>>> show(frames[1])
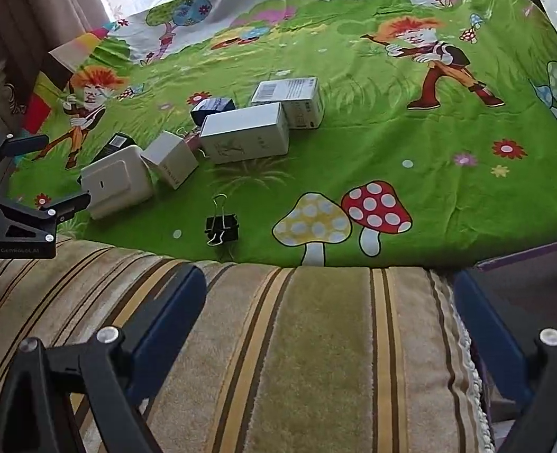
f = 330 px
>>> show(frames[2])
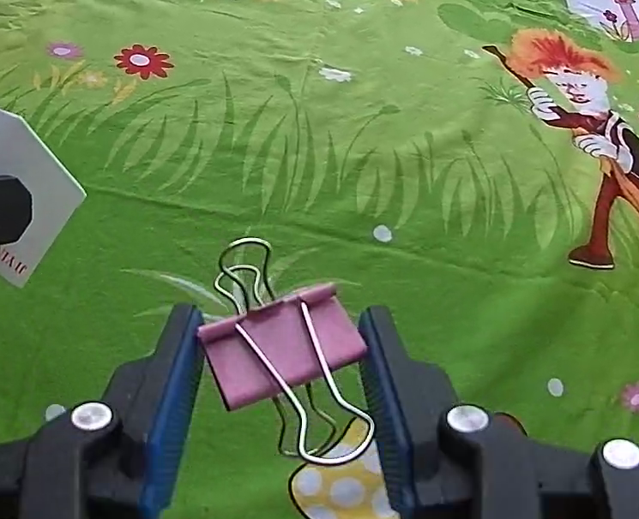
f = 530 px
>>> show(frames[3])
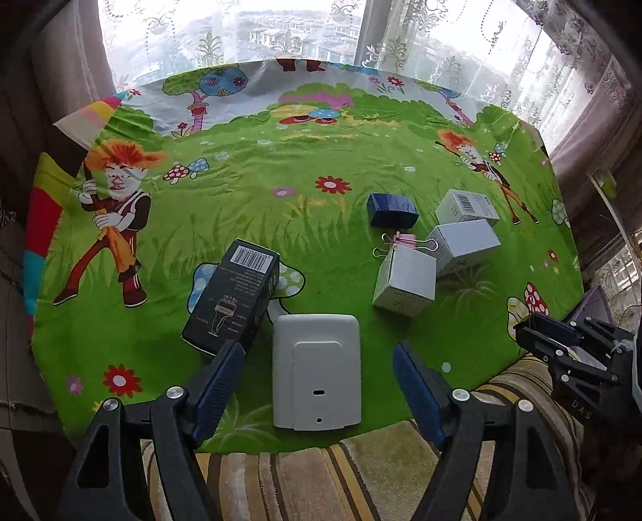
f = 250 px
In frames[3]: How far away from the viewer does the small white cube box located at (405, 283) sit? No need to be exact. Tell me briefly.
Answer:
17 cm from the camera.
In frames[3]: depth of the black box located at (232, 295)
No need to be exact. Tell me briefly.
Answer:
Approximately 15 cm.
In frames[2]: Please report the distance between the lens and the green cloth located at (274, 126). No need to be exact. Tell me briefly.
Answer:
Somewhere near 30 cm.
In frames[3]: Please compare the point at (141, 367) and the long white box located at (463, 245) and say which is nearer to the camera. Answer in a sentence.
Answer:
The point at (141, 367) is closer to the camera.
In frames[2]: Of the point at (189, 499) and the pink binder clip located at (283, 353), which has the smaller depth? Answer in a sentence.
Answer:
The pink binder clip located at (283, 353) is closer.
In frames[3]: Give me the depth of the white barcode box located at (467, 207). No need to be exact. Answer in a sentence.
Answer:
It's 23 cm away.
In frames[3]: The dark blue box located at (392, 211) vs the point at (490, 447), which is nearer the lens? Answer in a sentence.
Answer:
Pretty sure it's the point at (490, 447).
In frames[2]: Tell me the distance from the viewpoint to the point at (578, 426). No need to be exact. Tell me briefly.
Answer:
Around 23 cm.
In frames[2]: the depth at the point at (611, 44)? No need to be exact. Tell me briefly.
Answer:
About 43 cm.
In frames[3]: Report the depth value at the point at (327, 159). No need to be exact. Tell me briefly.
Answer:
Approximately 30 cm.
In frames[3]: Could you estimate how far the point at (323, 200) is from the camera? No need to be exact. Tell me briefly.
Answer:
26 cm.
